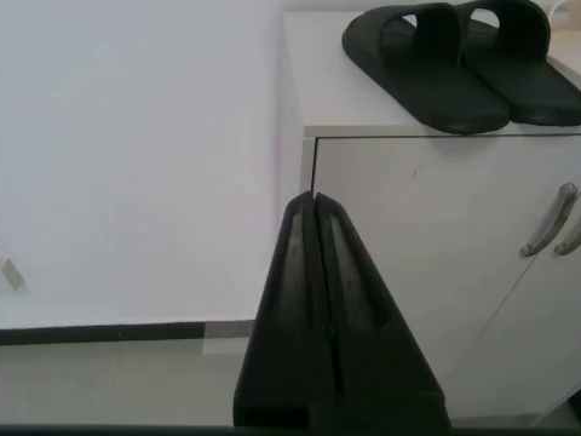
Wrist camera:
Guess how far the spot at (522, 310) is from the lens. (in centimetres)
38.2 centimetres

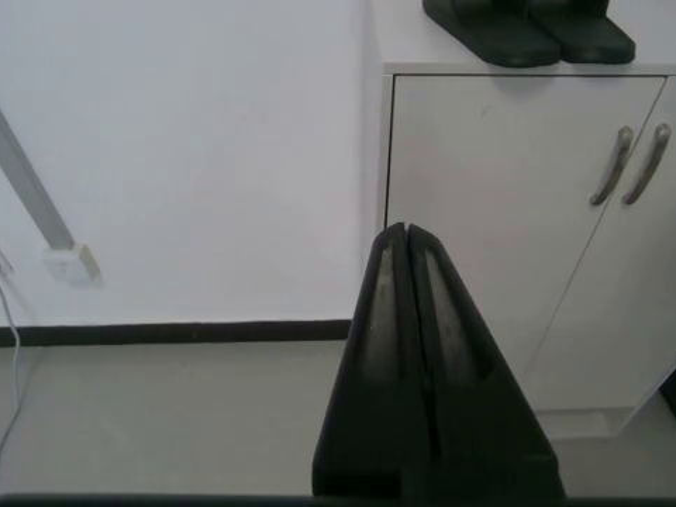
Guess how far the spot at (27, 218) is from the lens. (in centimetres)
64.9 centimetres

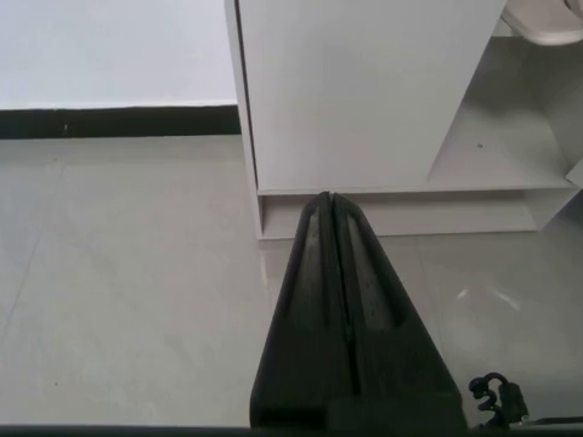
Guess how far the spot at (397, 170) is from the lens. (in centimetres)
43.1 centimetres

